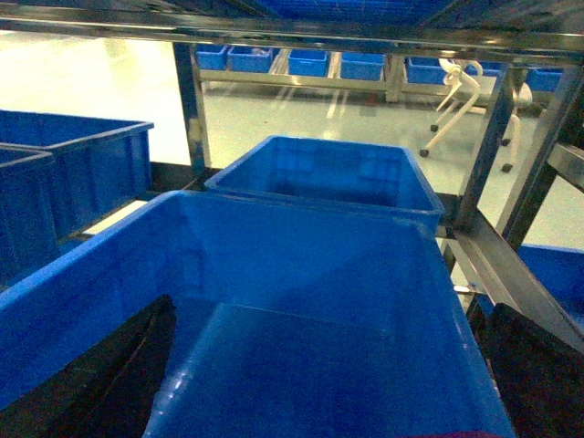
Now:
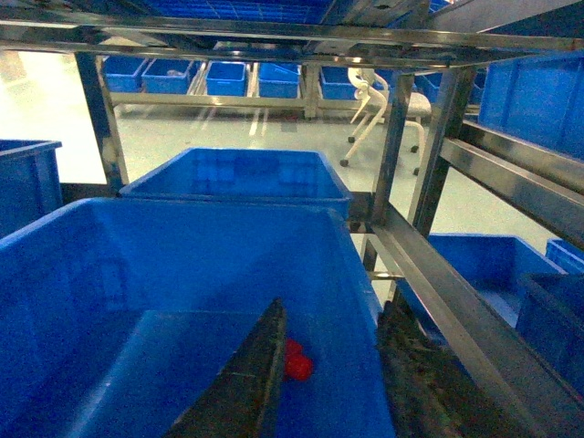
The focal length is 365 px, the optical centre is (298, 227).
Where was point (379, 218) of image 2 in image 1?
[463, 224]
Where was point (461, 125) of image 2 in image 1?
[580, 129]
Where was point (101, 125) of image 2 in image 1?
[190, 108]
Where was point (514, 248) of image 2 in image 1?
out of view
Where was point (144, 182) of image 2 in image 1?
[227, 173]
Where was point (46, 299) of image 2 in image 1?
[134, 288]
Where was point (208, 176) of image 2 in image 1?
[287, 165]
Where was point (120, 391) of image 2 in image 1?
[193, 384]
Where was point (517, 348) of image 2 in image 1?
out of view
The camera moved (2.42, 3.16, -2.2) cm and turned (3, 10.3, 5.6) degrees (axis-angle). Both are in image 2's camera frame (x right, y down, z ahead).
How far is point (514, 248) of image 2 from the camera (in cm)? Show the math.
In image 1: out of view, so can't triangulate
Depth ≈ 119.5 cm
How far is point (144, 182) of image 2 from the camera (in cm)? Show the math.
In image 1: (227, 173)
Lens distortion: small
Without the rotation = (227, 173) rotated by (-3, -10.3, -5.6) degrees = (152, 201)
Parallax in y = 201 − 182 = 19 px
Pixels from centre = 201 − 227 = -26 px
Depth = (focal length × move down − pixels from centre × move ahead) / parallax = (365 × 3.16 − (-26) × (-2.2)) / 19 = (1153.4 − 57.2) / 19 = 1096.2 / 19 = 57.7 cm
